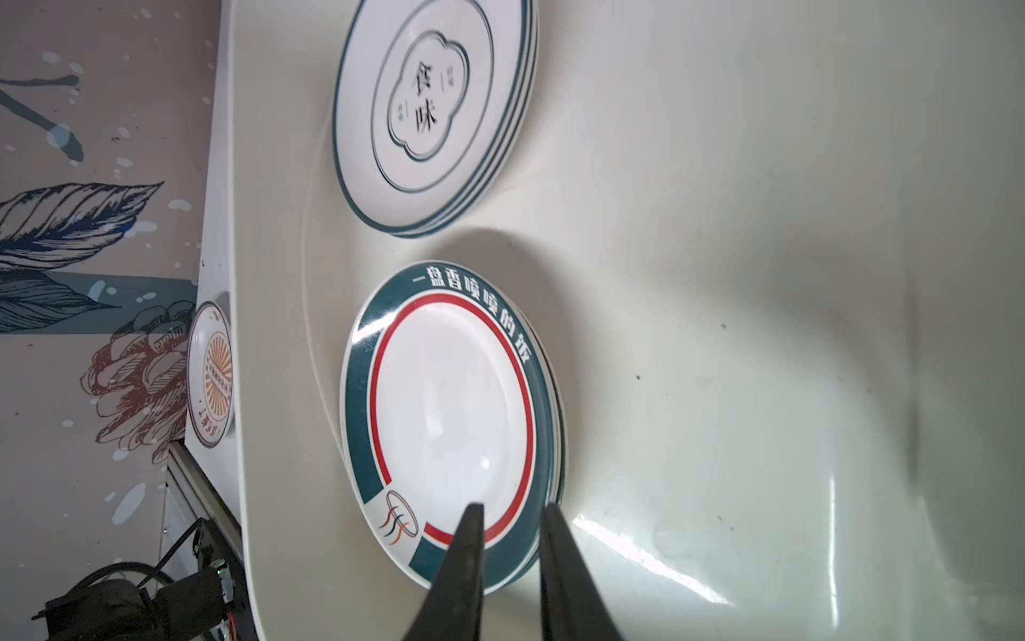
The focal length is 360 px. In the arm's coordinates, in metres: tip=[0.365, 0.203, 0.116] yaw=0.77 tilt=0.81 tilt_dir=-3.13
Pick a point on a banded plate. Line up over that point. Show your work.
Banded plate: pixel (451, 405)
Spot straight below the gripper: (629, 436)
Error right in the image ≈ -0.103 m
Error up in the image ≈ 0.005 m
Image right, in the arm's axes = (cos(yaw), sin(yaw)) = (cos(0.77), sin(0.77)) = (0.718, 0.696)
Image up, in the arm's axes = (-sin(yaw), cos(yaw)) = (-0.696, 0.718)
Move = error right × image right + error up × image up = -0.103 × (0.718, 0.696) + 0.005 × (-0.696, 0.718) = (-0.077, -0.068) m
Goal = tip + move = (0.365, 0.203) + (-0.077, -0.068) = (0.288, 0.135) m
Distance to move = √((-0.077)² + (-0.068)²) = 0.103 m
Lined up before the move (within 0.02 m)? 0.103 ≥ 0.02, so no
